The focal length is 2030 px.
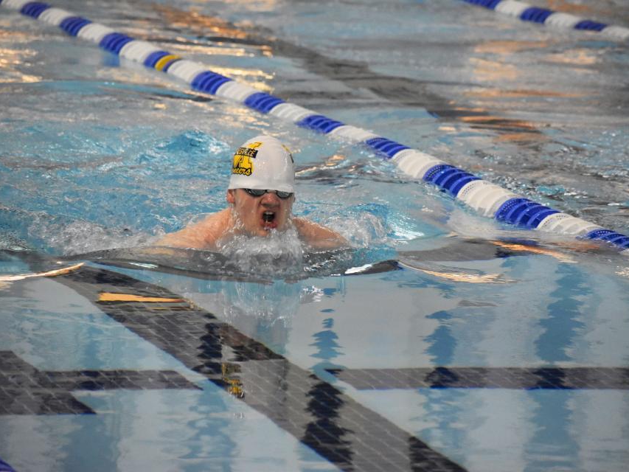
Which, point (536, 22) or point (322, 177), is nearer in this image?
point (322, 177)

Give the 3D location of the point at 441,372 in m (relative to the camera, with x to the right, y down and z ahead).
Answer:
(0.34, 0.37, 5.50)

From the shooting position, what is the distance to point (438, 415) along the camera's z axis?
5.01 metres

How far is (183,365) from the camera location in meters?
5.38

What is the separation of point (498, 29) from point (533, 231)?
10.8m

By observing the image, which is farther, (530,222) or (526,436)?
(530,222)

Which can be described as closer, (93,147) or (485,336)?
(485,336)

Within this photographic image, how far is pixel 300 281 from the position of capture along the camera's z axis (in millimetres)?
7016

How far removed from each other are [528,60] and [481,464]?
12.4 m

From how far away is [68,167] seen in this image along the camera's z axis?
10.1 meters

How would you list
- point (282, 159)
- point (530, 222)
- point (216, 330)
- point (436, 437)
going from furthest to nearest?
point (530, 222) > point (282, 159) > point (216, 330) > point (436, 437)

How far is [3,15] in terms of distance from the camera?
59.9 feet

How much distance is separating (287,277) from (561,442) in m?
2.41

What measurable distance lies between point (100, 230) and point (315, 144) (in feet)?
12.2

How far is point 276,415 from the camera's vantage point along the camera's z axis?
4872mm

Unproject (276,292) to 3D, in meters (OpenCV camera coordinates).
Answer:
(-0.12, 0.19, 6.74)

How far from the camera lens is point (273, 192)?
7.31m

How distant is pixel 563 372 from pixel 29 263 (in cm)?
223

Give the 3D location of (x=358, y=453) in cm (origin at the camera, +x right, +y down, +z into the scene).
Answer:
(10, 49, 458)

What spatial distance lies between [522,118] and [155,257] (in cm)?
618

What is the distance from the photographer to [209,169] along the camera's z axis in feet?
34.3

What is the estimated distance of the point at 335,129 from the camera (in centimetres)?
1213

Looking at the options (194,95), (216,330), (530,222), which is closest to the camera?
(216,330)
